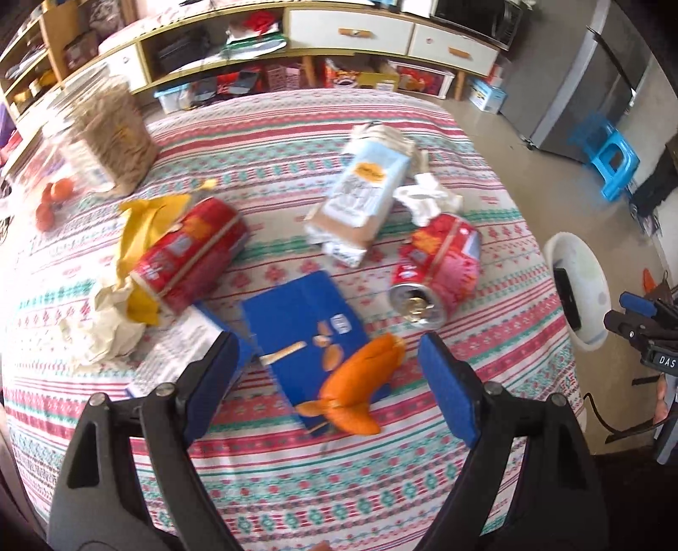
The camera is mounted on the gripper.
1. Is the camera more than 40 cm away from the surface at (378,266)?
No
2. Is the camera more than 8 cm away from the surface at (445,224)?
Yes
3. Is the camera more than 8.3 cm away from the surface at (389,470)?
Yes
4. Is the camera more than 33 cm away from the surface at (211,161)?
No
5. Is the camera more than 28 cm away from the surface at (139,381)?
No
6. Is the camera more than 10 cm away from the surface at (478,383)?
No
